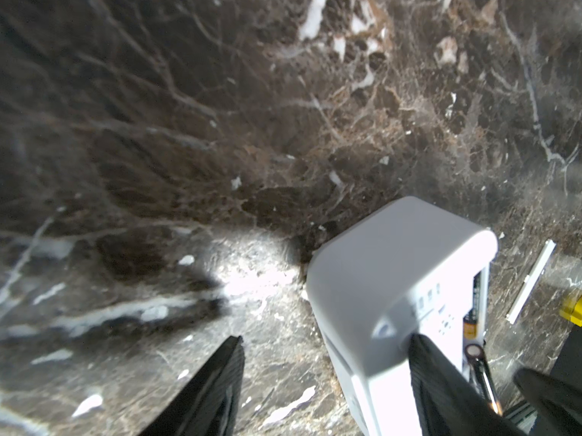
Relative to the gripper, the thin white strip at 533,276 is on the right.
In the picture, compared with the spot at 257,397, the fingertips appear higher.
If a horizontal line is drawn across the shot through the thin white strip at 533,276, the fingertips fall below it.
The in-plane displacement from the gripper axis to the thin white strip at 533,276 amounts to 23.5cm right and 11.0cm down.
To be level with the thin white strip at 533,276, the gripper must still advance 15.5cm.
